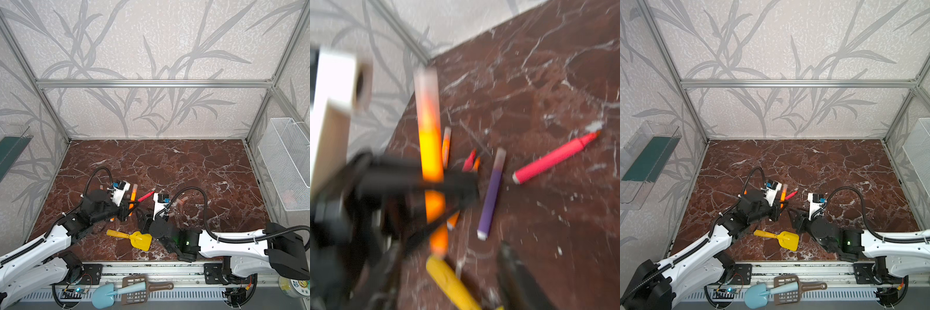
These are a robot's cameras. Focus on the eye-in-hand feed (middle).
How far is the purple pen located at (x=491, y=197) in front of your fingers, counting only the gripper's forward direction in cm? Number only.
16.5
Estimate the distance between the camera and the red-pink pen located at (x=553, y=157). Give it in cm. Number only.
27.0
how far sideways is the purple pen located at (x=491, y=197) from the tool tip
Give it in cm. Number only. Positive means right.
7.0
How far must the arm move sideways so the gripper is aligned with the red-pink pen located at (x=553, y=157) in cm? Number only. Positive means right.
14.9
